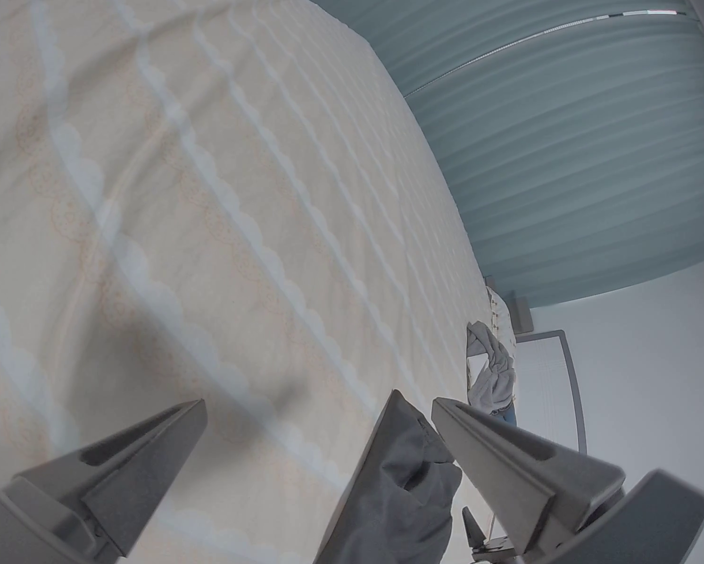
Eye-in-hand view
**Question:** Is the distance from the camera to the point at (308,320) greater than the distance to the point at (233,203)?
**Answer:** yes

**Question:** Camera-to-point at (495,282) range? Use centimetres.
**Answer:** 172.5 cm

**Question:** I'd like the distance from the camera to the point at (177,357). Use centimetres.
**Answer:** 9.9 cm

